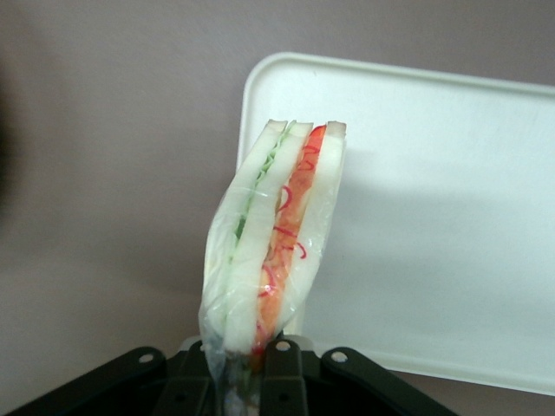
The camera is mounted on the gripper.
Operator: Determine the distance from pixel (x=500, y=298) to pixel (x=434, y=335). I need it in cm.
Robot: I'd say 7.0 cm.
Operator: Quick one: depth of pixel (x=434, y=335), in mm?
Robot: Roughly 324 mm from the viewpoint.
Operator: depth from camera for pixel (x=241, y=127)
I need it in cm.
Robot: Maybe 27.9 cm.
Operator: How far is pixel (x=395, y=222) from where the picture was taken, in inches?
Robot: 11.8 in, roughly.
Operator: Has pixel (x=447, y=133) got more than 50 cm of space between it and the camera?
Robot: No
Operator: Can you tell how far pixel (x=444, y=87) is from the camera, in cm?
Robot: The depth is 26.9 cm.
